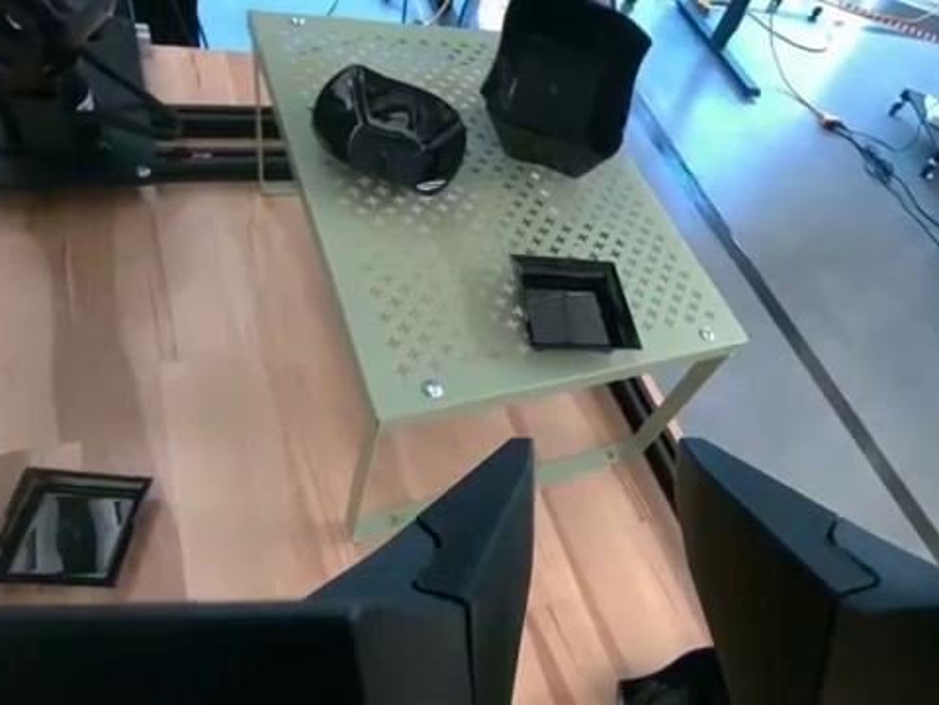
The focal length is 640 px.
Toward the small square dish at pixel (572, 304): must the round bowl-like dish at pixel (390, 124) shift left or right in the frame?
Right.

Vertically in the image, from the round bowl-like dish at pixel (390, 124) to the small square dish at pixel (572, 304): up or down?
Down.

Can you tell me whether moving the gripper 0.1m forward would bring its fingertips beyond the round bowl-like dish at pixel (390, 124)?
No.

